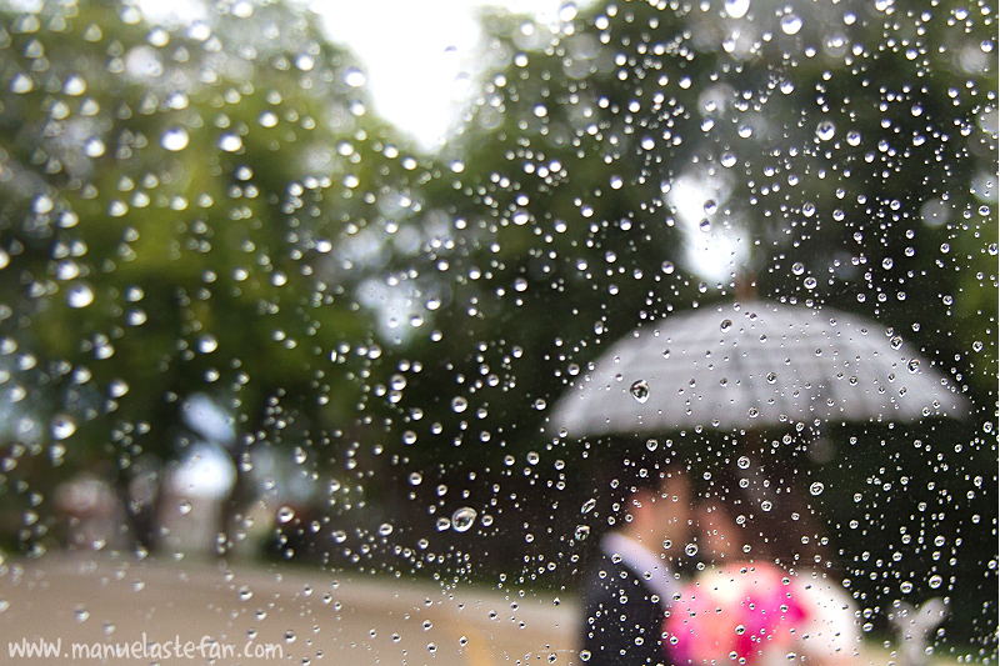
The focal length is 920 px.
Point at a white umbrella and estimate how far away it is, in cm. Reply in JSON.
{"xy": [753, 372], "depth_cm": 229.3}
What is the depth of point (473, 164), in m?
2.228
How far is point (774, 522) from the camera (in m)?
2.248
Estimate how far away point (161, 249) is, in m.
1.960
